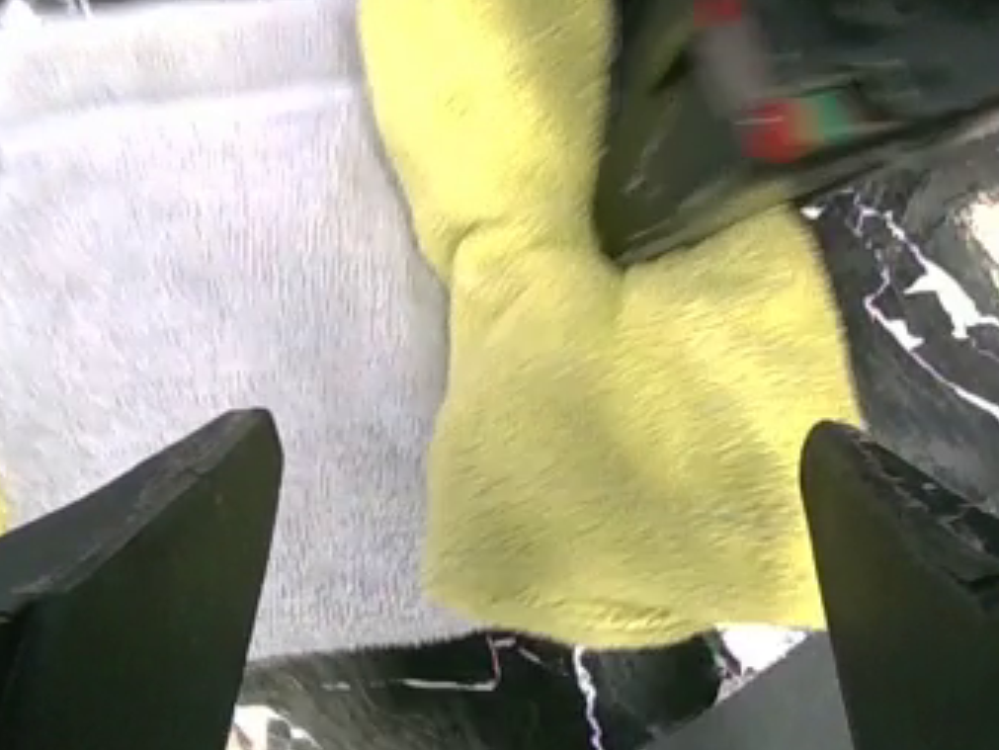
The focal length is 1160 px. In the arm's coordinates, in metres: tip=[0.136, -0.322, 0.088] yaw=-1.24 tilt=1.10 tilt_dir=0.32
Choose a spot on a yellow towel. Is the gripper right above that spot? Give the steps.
Yellow towel: pixel (615, 499)
Going straight down, the gripper lands at: (540, 485)
Offset right in the image ≈ 0.012 m
Offset up in the image ≈ -0.002 m
Image right, in the arm's axes = (cos(yaw), sin(yaw)) = (cos(-1.24), sin(-1.24)) = (0.325, -0.946)
Image up, in the arm's axes = (-sin(yaw), cos(yaw)) = (0.946, 0.325)
Move = offset right × image right + offset up × image up = 0.012 × (0.325, -0.946) + (-0.002) × (0.946, 0.325) = (0.002, -0.012) m
Target = tip + move = (0.136, -0.322) + (0.002, -0.012) = (0.138, -0.334) m
Length of the move = √(0.002² + (-0.012)²) = 0.012 m
Lined up (within 0.02 m)? 0.012 < 0.02, so yes
